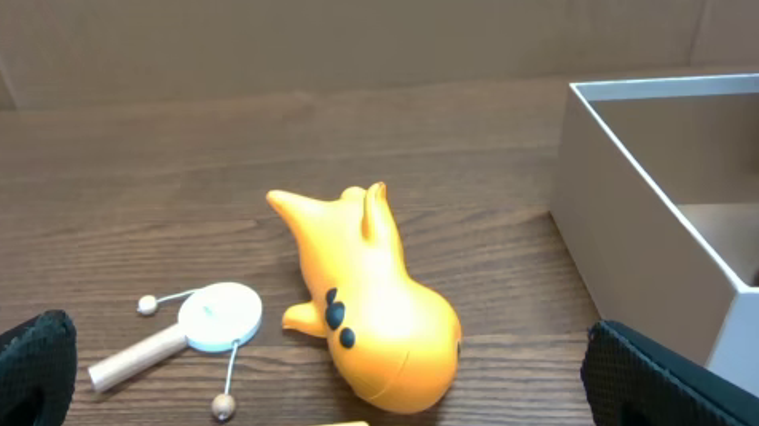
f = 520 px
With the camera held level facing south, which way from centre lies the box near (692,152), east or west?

west

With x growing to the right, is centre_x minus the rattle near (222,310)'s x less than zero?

no

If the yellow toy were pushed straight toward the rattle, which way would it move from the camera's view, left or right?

left

